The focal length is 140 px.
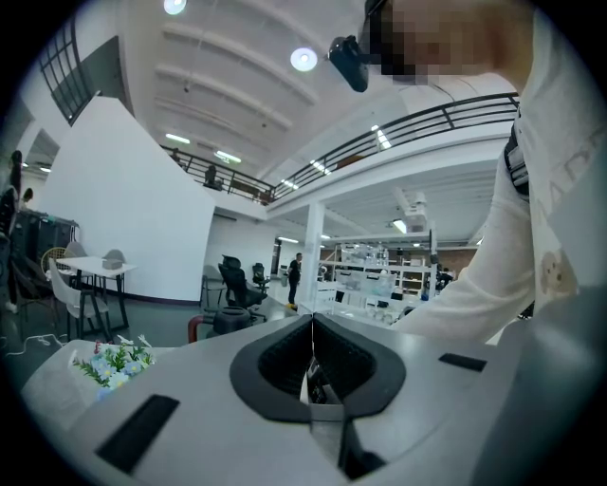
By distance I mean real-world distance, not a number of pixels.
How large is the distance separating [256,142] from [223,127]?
1564mm

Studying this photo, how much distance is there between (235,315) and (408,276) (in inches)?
294.53

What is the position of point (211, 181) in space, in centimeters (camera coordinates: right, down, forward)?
(-310.7, -199.0, 388.2)

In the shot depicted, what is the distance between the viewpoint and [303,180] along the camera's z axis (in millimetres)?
4074

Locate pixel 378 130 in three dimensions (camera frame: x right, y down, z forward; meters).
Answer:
(1.465, -2.338, 2.321)

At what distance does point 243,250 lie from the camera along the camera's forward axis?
4.999 meters

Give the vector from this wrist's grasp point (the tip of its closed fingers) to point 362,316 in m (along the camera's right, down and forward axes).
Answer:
(0.821, 1.050, 1.840)

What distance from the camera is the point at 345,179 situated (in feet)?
7.995

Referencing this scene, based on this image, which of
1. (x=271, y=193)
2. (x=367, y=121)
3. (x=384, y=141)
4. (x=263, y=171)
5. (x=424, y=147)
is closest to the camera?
(x=424, y=147)

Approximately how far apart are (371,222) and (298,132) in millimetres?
4178

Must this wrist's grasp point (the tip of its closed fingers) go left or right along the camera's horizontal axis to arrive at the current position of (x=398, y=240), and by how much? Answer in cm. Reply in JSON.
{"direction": "right", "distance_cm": 133.5}

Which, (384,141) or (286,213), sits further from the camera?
(286,213)

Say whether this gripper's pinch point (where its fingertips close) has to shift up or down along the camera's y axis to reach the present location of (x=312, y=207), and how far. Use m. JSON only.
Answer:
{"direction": "up", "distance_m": 0.820}

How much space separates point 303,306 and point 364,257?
1195 mm

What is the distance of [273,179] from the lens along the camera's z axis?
6.854 meters

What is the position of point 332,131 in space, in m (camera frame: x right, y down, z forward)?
(0.853, -3.898, 4.191)

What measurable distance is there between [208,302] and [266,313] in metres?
1.103

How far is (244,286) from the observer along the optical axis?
6.047ft

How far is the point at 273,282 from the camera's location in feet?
20.830

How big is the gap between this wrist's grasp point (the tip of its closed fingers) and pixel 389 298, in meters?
1.991

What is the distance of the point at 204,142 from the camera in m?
4.888

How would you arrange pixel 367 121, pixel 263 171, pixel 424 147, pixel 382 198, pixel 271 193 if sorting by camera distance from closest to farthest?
pixel 424 147, pixel 382 198, pixel 367 121, pixel 271 193, pixel 263 171

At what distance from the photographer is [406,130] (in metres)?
2.148

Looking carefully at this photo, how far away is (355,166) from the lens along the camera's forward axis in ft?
7.317

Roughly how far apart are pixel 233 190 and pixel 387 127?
468.8 centimetres

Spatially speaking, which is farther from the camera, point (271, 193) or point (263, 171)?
point (263, 171)

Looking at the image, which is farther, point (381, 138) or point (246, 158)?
point (246, 158)
